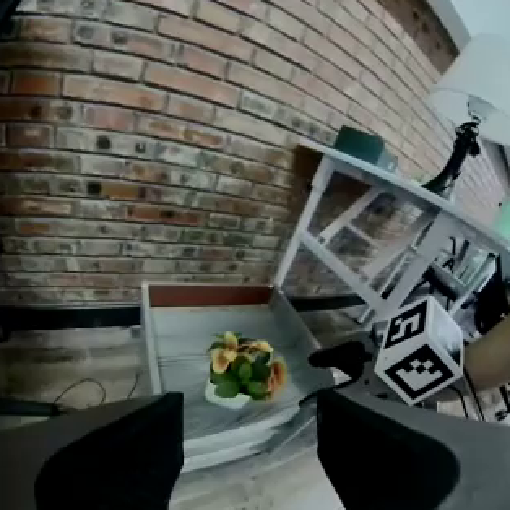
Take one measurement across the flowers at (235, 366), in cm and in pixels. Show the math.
Physical size ~ 10.5 cm
Edges: (208, 366), (286, 366)
Size in the image = 286 - 208 = 78 px
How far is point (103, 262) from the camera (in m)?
0.672
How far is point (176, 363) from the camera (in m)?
0.417
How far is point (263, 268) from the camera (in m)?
0.984
